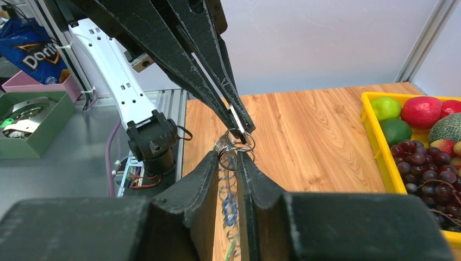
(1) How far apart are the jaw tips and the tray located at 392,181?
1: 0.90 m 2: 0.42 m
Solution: 2
